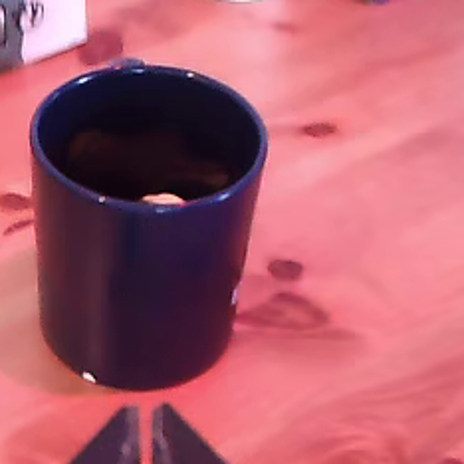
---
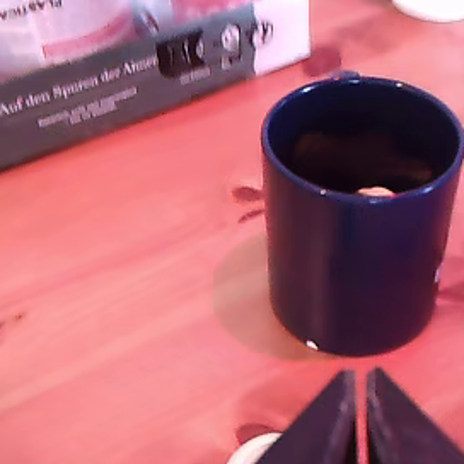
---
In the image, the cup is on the right.
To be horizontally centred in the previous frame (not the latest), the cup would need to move right.
